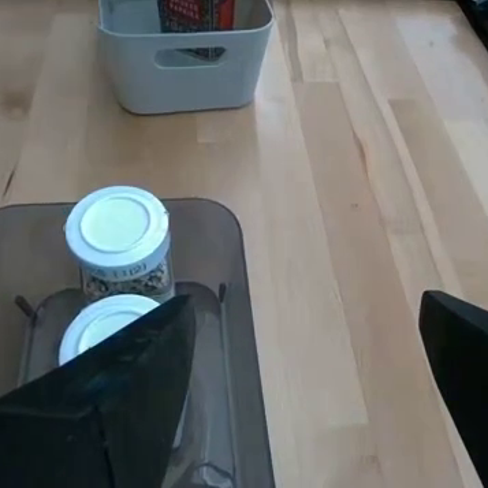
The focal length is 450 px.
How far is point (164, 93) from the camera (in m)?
0.374
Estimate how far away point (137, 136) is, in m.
0.377
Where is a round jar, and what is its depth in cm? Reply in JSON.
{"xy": [118, 237], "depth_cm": 19.2}
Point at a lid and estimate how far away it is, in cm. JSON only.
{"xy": [115, 310], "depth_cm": 17.4}
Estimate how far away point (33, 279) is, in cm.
26.5
